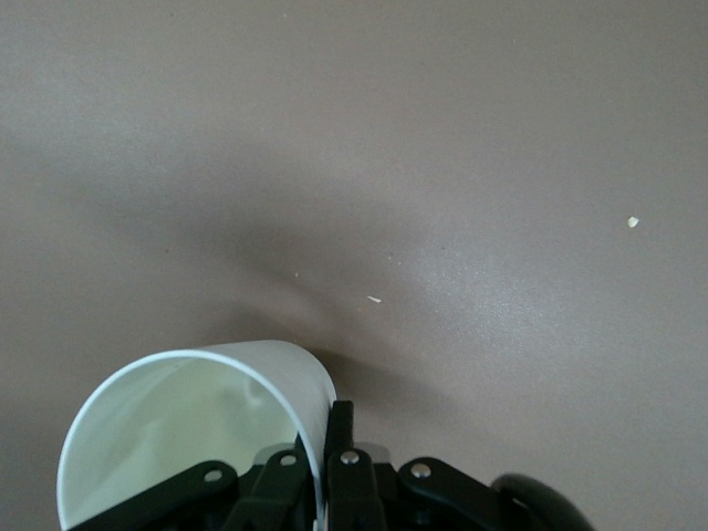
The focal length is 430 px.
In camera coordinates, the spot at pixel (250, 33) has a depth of 20.4 cm.
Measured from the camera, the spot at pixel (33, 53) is 20.7 cm away.
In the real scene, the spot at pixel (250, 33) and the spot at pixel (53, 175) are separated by 11.8 cm, point to point.
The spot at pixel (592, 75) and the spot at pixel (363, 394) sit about 18.5 cm from each other.
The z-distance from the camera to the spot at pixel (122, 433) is 15.3 cm.
